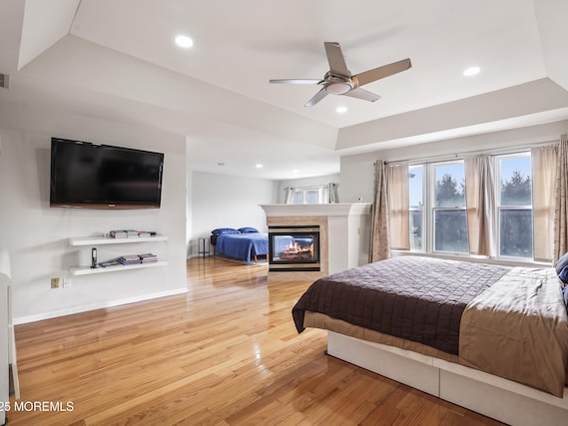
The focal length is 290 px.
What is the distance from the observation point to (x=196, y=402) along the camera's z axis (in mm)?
1872

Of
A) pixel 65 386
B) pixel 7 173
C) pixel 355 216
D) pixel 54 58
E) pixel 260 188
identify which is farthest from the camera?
pixel 260 188

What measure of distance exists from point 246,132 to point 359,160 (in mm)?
2455

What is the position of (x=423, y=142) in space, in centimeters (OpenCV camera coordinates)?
(229, -116, 472)

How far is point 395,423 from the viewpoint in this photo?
164 centimetres

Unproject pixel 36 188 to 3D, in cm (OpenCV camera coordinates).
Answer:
(-273, -27, 333)

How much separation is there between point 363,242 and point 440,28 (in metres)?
3.85

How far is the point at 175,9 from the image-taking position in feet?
6.99

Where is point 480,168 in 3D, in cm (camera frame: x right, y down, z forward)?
(289, -66, 421)

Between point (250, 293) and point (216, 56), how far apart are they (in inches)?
123

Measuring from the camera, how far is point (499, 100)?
11.4 feet

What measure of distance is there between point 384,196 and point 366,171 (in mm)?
652

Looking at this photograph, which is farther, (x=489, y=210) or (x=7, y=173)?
(x=489, y=210)

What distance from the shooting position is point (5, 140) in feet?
10.3

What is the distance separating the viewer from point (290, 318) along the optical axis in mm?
3325

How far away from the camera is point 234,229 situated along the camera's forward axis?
27.2 feet

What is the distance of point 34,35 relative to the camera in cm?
213

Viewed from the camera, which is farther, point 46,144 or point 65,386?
point 46,144

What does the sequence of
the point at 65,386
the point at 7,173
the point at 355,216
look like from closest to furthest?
the point at 65,386
the point at 7,173
the point at 355,216

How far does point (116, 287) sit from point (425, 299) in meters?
3.69

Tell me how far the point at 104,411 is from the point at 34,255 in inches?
92.8

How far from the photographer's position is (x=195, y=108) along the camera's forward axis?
3.45 metres

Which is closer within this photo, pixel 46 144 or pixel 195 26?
pixel 195 26
